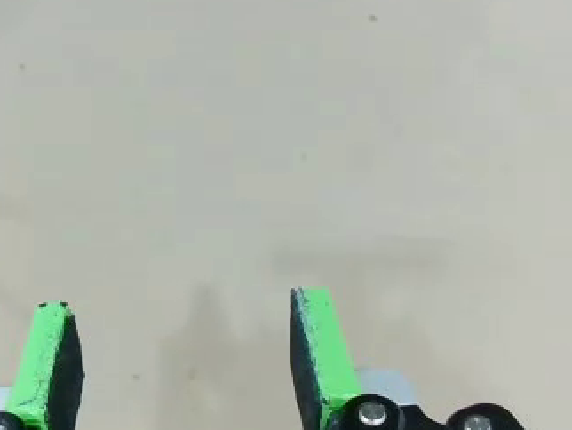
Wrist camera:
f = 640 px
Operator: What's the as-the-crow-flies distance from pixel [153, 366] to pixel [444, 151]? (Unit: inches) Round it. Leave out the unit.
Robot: 7
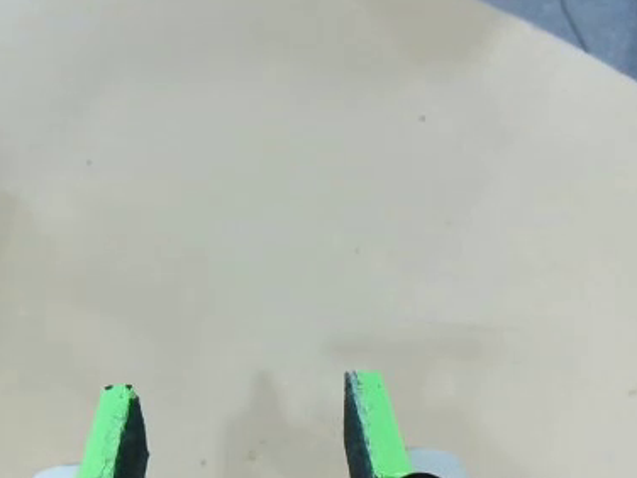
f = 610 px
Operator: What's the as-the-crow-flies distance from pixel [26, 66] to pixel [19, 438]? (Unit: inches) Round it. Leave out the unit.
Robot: 9
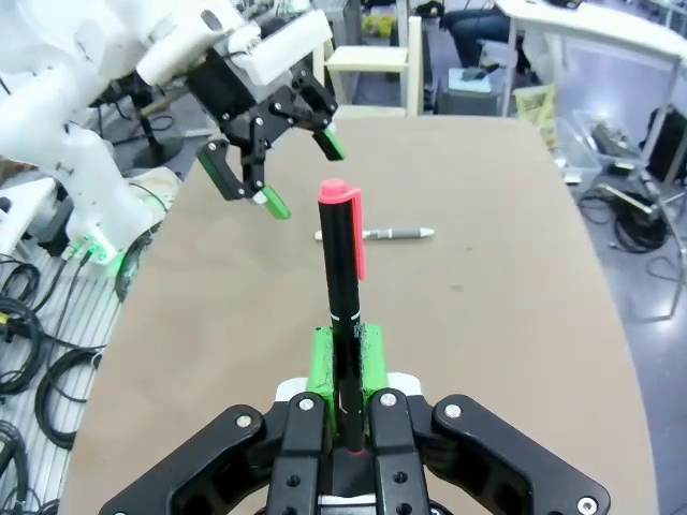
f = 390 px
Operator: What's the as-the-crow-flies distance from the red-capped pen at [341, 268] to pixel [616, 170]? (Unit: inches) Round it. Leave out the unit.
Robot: 84
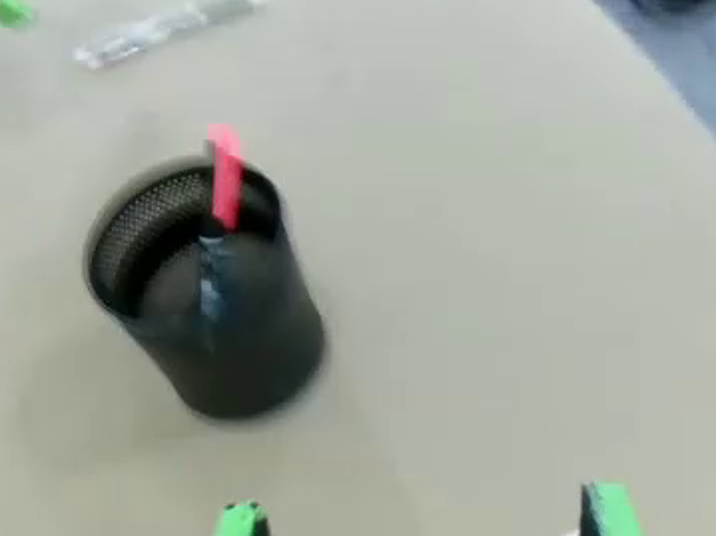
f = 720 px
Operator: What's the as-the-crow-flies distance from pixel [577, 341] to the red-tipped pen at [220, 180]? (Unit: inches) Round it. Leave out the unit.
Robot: 7
